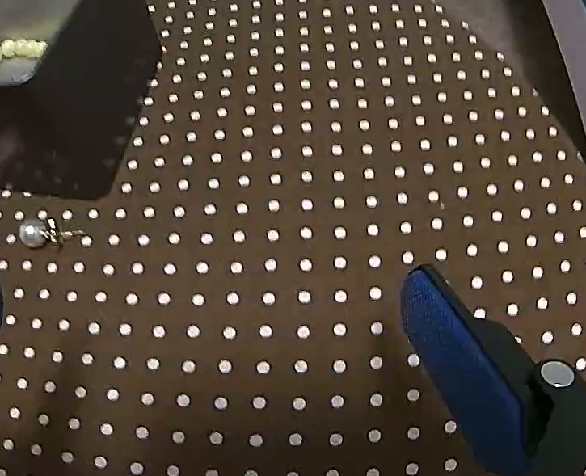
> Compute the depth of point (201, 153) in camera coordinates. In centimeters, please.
Approx. 19.9 centimeters
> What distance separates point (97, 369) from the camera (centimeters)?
Approx. 15.8 centimeters
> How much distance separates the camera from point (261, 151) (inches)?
Approx. 7.8 inches
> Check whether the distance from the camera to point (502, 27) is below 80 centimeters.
No
